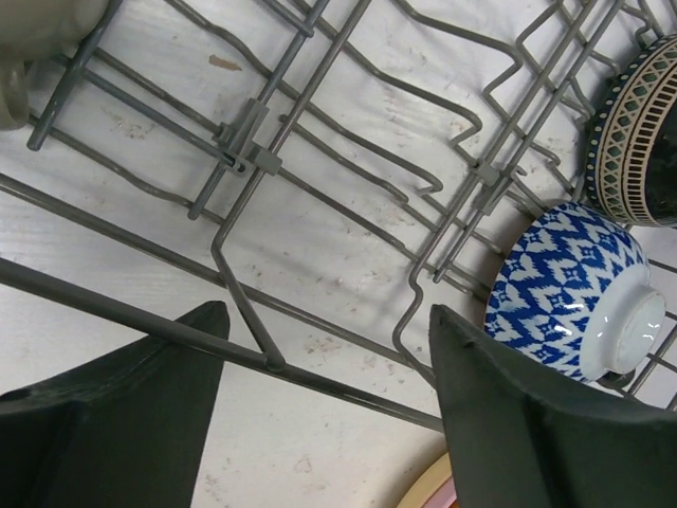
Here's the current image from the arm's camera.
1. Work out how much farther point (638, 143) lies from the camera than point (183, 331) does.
0.131 m.
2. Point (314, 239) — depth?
0.217 m.
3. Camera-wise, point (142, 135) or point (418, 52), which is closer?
Point (142, 135).
